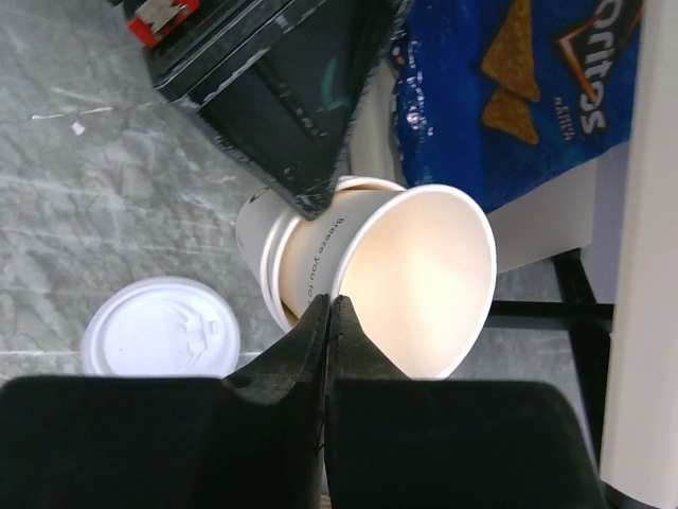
What distance is point <334, 240> from the camera at? Spell it out.
fifteen centimetres

Guess how far point <537, 200> is from the lens. Spell it out.
thirty-seven centimetres

Estimate the camera's range to point <27, 364>. Spell it out.
twenty-six centimetres

From where the camera stands, is point <398, 360> or point <66, 122> closer?
point <398, 360>

Estimate the distance between the camera and point <110, 179>. Spell it out.
twenty-five centimetres

What distance separates point <484, 62> from the camera? Spell it out.
twenty-seven centimetres

